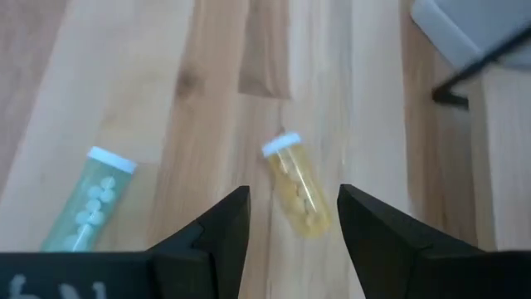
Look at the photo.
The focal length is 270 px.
Q1. To get rid of the teal bottle at (88, 198) with a single half-width crop, which side should I cut away, right or left? Format: JSON
A1. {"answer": "left"}

Q2. If a laser dot intended for the yellow bottle at (296, 190) fell on the teal bottle at (88, 198), would the dot be off to the left or right of where it should be? Format: JSON
A2. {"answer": "left"}

